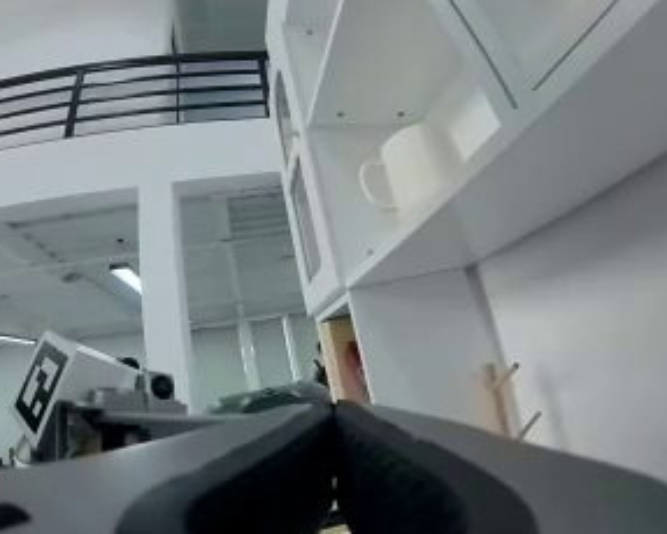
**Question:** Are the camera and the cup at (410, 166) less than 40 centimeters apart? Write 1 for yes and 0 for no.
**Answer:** 1

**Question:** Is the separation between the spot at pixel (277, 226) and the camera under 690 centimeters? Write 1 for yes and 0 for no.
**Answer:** 1

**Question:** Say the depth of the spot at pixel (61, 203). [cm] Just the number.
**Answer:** 190

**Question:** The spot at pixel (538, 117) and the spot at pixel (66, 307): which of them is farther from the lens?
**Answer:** spot at pixel (66, 307)

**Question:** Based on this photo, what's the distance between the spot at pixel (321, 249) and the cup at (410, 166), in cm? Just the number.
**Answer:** 30

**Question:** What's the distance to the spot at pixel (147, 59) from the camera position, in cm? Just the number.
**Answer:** 238

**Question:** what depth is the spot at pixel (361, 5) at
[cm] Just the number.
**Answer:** 39

